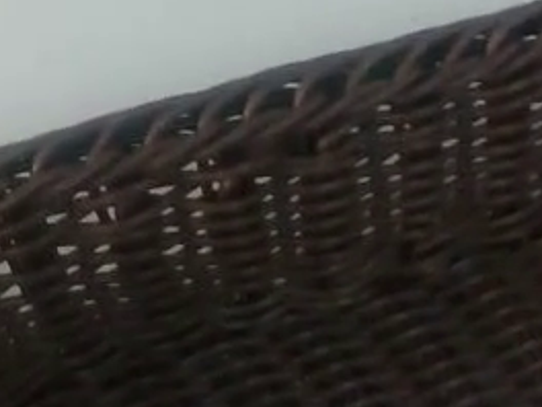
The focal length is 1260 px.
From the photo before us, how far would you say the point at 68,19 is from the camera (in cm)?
36.1

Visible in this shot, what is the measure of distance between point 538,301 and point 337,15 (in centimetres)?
10.7

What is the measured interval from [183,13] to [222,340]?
107mm

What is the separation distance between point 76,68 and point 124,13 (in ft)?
0.074

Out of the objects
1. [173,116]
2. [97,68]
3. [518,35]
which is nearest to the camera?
[173,116]

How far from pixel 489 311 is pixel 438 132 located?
0.052 m

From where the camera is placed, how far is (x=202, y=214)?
281 mm

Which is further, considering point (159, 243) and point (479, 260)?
point (479, 260)

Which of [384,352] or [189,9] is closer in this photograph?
[384,352]

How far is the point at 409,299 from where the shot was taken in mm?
316

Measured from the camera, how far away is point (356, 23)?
0.370 metres

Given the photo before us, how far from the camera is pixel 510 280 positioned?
32.0 centimetres

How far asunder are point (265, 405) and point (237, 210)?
0.049 metres

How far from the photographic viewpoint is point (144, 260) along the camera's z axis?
0.928ft

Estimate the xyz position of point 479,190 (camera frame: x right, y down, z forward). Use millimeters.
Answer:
(51, -3, 311)

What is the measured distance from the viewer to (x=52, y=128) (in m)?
0.344

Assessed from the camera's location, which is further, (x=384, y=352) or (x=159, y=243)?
(x=384, y=352)

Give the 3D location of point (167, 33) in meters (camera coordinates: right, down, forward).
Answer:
(-0.029, -0.048, 0.362)

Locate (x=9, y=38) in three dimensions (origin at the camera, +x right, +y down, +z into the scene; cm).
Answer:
(-7.3, -4.6, 35.6)

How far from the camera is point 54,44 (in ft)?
1.169

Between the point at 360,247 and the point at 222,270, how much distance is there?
3.5 cm

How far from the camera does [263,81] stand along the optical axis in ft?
0.904

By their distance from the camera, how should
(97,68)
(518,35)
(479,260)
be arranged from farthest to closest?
(97,68) → (479,260) → (518,35)
